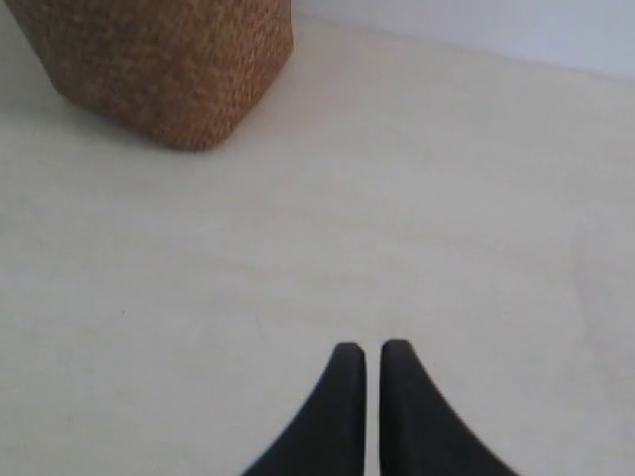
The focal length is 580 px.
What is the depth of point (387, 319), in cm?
41.4
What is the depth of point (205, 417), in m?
0.365
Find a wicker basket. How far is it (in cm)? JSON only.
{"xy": [171, 52], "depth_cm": 38.8}
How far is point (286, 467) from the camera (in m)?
0.073
